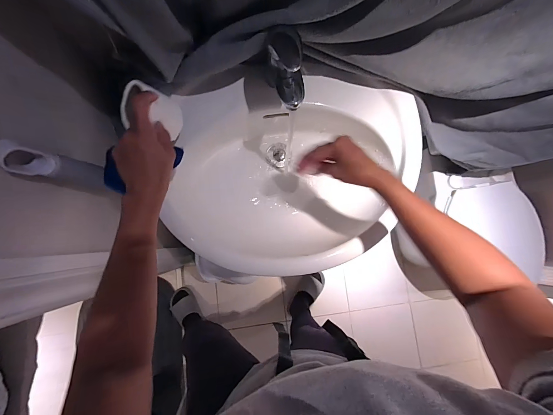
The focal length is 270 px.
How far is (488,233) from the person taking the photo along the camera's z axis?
3.240 ft

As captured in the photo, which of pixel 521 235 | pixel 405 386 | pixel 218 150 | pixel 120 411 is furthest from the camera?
pixel 521 235

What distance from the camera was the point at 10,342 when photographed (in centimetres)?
111.0

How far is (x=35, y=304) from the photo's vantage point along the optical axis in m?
0.37

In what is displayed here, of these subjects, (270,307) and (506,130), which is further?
(270,307)

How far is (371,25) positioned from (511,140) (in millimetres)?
586

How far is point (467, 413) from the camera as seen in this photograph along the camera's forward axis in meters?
0.18

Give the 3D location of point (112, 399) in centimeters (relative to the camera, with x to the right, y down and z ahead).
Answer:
(-16.3, 19.1, 26.4)

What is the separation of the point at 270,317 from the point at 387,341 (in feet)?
2.03

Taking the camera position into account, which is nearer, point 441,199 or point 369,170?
point 369,170

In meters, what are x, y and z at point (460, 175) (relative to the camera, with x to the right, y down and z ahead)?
(0.685, -0.118, 0.990)

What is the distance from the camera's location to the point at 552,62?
0.48m

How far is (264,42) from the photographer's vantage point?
16.35 inches

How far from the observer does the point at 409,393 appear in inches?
8.13

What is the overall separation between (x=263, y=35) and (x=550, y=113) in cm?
67.5

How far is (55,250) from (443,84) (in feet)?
2.40

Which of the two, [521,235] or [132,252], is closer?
[132,252]

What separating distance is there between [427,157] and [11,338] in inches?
71.90

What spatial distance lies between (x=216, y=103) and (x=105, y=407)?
1.782 ft

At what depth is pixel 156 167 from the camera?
35.0cm

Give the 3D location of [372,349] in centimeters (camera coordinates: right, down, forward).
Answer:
(50.1, 74.3, 139.2)

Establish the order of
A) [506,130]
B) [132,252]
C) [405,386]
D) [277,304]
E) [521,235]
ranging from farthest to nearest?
[277,304] > [521,235] > [506,130] > [132,252] > [405,386]

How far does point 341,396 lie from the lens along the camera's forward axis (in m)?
0.23
